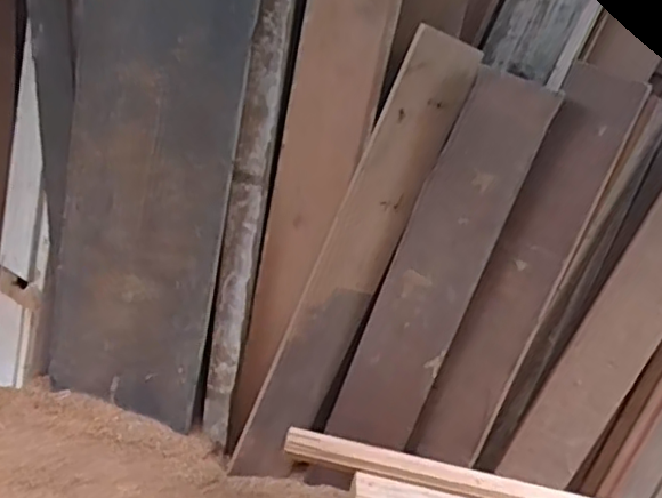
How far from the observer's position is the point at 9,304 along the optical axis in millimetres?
1243

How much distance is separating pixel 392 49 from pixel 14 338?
86.4 cm

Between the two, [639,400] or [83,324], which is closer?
[639,400]

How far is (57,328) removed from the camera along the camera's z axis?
47.21 inches

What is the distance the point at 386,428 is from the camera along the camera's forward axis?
1.127 metres

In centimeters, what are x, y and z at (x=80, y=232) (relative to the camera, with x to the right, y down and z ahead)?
(-41.9, -2.8, 113.0)

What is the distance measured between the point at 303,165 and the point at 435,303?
0.297 meters

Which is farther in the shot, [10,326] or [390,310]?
[10,326]

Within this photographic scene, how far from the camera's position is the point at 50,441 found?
46.43 inches

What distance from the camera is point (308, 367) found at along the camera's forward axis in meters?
1.127

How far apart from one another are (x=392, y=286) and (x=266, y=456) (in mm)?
377

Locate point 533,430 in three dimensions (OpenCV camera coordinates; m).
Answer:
(0.322, 0.288, 1.074)

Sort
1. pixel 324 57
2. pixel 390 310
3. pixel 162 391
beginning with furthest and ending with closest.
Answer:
pixel 162 391, pixel 390 310, pixel 324 57

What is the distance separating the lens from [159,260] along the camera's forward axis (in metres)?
1.110

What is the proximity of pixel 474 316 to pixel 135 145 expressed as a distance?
58.7 cm

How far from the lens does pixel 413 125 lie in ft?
3.221

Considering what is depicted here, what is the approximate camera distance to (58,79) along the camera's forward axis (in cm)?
109.6

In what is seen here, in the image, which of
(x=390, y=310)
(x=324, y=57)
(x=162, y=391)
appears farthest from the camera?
(x=162, y=391)

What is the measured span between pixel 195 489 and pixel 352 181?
1.931ft

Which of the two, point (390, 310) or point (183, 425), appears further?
point (183, 425)

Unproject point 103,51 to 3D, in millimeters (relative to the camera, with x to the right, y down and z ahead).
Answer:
(-349, -302, 1036)

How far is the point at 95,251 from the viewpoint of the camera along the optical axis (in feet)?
3.738

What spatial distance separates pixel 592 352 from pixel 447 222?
0.977 feet
